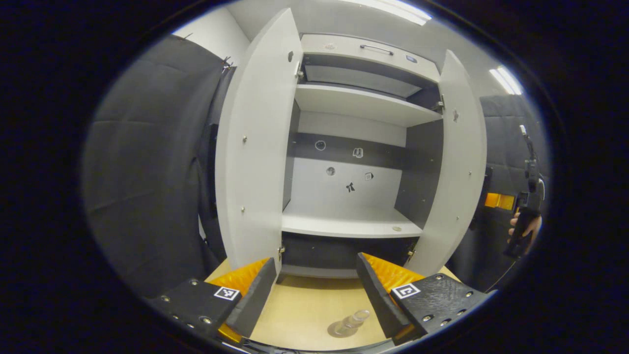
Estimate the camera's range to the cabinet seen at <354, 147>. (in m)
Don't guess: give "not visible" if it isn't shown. 0.681
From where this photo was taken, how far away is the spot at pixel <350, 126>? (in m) 0.659
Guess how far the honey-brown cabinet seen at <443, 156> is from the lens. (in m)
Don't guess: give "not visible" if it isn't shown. not visible
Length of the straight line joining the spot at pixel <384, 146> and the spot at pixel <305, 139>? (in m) 0.372
